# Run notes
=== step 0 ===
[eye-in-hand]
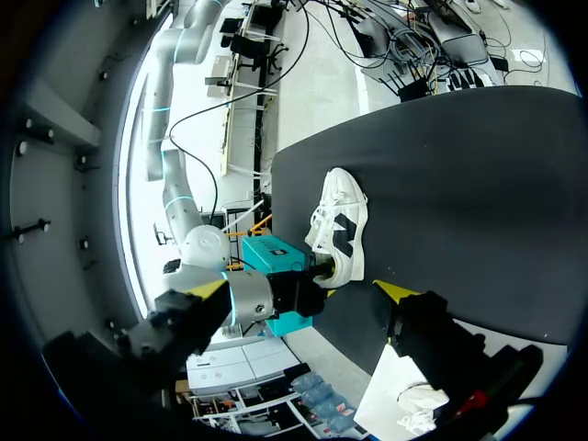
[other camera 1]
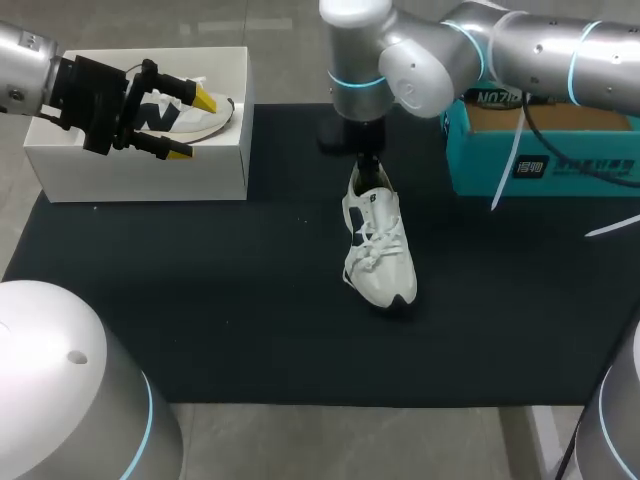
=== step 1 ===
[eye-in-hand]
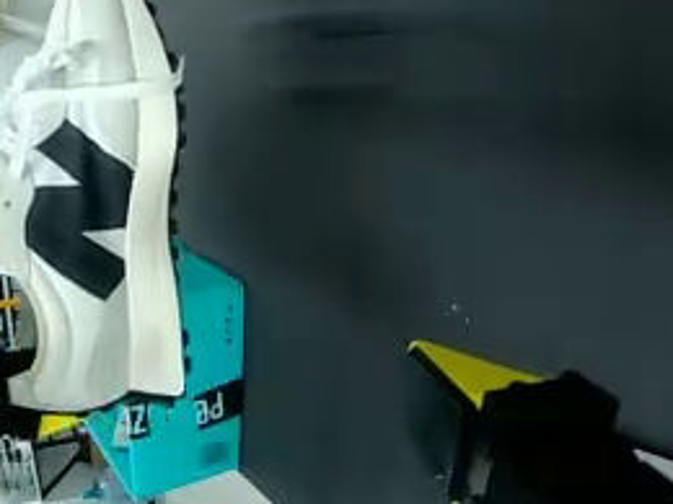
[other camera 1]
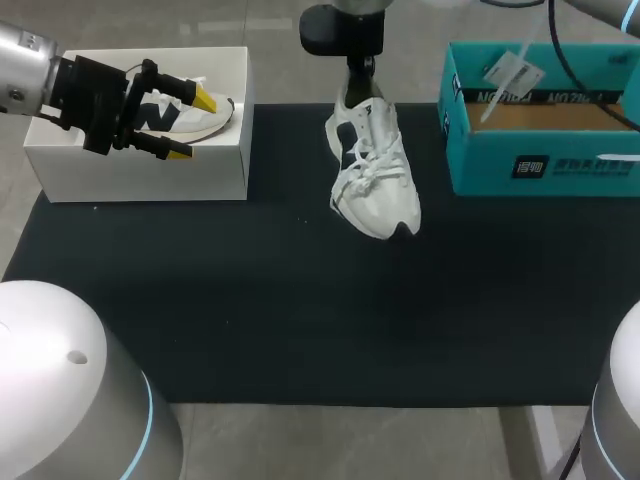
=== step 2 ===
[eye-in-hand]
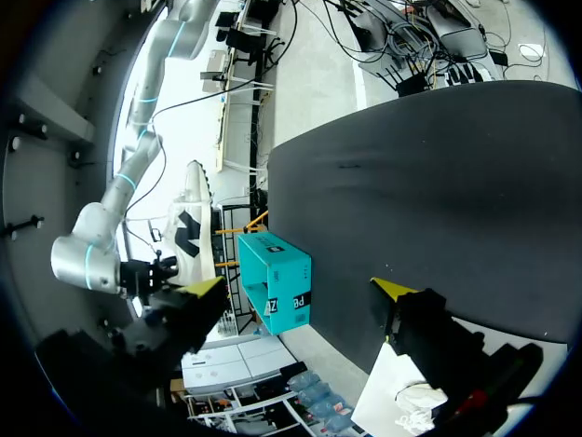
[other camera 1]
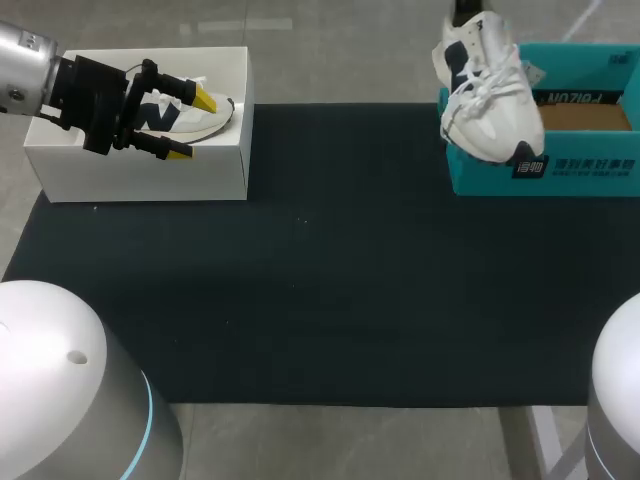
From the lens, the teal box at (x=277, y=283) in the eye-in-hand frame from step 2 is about 2 ft away.
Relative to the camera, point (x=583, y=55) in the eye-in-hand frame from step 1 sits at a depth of 1 ft.
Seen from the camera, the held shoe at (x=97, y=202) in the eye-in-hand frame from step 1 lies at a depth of 1 ft.
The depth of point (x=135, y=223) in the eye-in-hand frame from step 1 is 1 ft.
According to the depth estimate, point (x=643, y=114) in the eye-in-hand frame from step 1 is 1 ft from the camera.
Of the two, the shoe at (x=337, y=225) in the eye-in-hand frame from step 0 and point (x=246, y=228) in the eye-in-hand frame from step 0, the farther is point (x=246, y=228) in the eye-in-hand frame from step 0.
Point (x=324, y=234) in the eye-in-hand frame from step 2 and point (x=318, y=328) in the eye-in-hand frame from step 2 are 1 ft apart.
